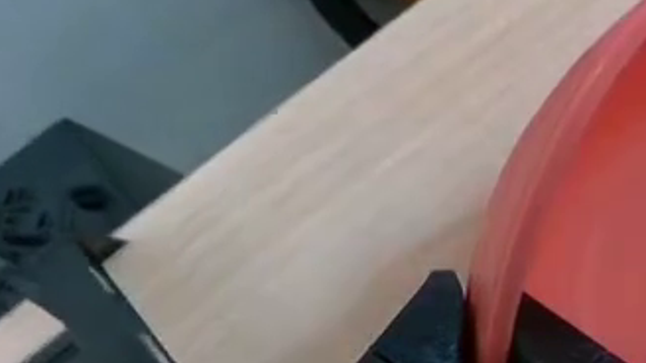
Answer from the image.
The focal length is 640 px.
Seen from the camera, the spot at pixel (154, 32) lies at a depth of 48 inches.
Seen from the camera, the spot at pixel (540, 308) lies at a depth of 3 inches.
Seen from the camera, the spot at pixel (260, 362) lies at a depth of 7 inches.
